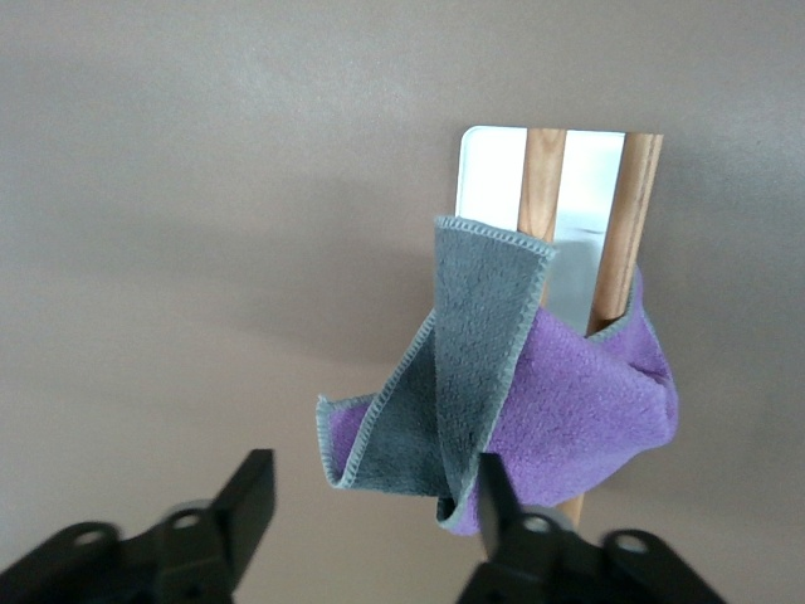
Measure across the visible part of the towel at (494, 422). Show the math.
Physical size ~ 11.8 cm
Opposite edges: (458, 532), (552, 248)
Apparent size = sqrt((552 - 458)**2 + (532 - 248)**2) = 299 px
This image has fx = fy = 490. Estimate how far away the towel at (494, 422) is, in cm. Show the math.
Distance = focal length * physical size / apparent size = 490 * 11.8 / 299 = 19.3 cm
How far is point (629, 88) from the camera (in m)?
0.282
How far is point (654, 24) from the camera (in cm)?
27.0
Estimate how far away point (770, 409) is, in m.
0.335
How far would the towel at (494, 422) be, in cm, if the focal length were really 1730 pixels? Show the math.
Distance = focal length * physical size / apparent size = 1730 * 11.8 / 299 = 68.3 cm
